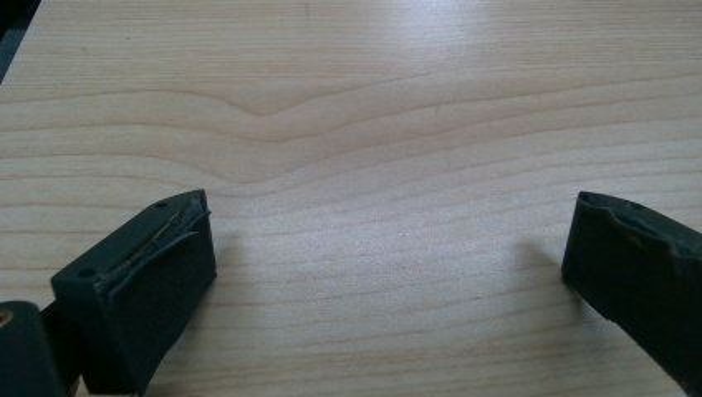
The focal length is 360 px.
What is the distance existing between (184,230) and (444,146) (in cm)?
8.0

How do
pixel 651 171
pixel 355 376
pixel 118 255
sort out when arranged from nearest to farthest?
pixel 118 255
pixel 355 376
pixel 651 171

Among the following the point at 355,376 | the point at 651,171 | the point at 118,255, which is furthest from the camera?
the point at 651,171

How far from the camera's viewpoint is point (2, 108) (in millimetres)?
126

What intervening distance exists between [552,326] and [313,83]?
10.5 cm

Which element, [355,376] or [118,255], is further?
[355,376]

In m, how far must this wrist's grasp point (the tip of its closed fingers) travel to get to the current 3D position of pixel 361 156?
0.022

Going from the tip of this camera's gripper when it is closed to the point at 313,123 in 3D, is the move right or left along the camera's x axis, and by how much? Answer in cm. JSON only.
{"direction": "left", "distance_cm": 2.2}

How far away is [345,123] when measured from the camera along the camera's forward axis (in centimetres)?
12.0

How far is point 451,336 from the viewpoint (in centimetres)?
9.3

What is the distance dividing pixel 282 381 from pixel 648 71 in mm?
156

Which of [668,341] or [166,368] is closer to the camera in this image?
[668,341]

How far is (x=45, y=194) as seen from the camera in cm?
11.2

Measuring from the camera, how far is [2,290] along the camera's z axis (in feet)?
0.331

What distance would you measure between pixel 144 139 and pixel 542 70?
14.0cm

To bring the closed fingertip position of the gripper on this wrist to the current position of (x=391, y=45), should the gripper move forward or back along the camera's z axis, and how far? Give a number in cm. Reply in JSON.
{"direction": "forward", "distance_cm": 2.0}

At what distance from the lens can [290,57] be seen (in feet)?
0.433

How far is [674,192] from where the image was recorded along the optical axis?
0.353 ft

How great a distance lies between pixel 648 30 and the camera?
13.3 centimetres

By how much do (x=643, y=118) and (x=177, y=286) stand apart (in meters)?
0.147

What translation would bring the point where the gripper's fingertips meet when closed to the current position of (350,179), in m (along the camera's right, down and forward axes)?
(-0.010, -0.013, -0.002)

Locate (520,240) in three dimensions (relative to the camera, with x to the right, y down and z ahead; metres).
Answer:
(0.049, 0.012, 0.103)

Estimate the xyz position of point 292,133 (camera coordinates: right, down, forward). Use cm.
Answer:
(-2.0, -2.2, 11.9)

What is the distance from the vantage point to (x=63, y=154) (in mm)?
118

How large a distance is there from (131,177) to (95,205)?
13mm

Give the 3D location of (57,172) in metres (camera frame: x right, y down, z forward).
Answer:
(-0.095, -0.008, 0.115)

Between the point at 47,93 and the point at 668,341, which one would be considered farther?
the point at 47,93
